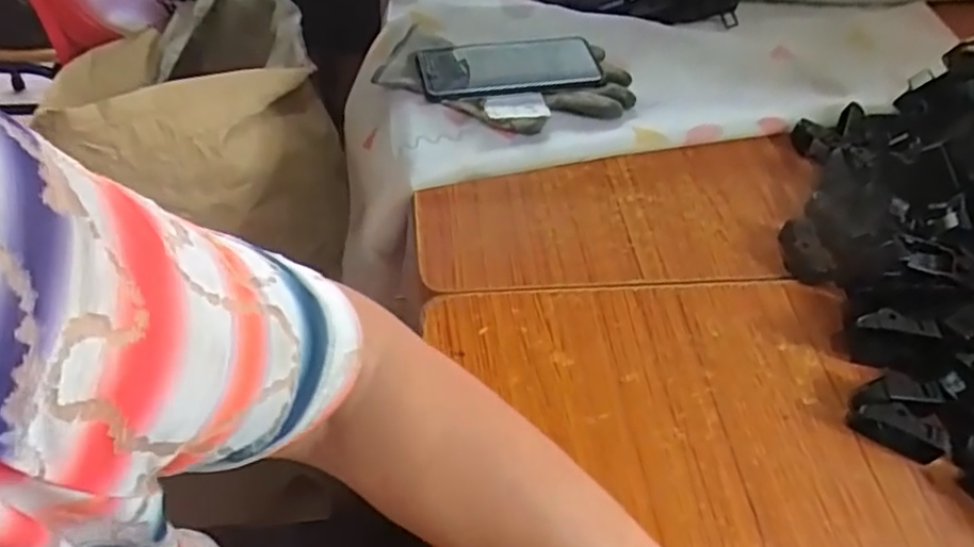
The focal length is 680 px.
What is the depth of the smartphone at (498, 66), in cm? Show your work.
Opposite edges: (419, 76), (596, 59)
Real span parallel to the image plane: about 16.0 cm
Span in the image = sqrt((596 - 419)^2 + (76 - 59)^2) = 178 px
Depth = focal length * real span / span in the image = 680 * 16.0 / 178 = 61.1 cm
